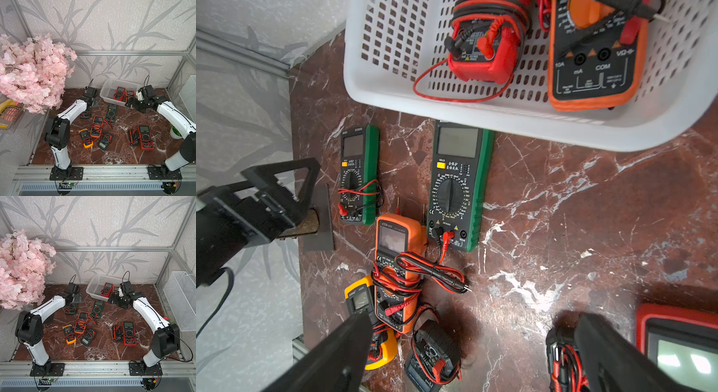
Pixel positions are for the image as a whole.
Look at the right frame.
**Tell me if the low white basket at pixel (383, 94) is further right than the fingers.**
Nope

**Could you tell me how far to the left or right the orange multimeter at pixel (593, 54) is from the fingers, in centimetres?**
10.6 to the right

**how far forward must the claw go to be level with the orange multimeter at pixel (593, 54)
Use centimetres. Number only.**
16.5

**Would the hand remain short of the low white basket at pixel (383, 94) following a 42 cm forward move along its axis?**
Nope

